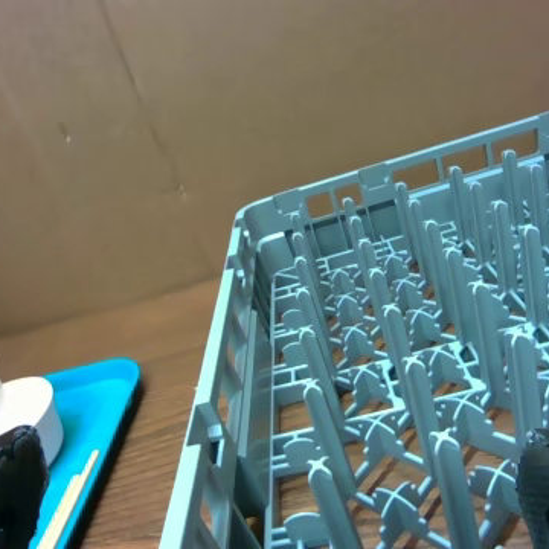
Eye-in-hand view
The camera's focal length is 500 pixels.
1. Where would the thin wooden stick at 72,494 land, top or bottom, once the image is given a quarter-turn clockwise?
top
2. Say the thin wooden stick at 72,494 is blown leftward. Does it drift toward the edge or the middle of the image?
the edge
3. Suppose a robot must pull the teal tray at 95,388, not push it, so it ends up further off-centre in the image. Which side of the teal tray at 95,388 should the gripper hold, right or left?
left
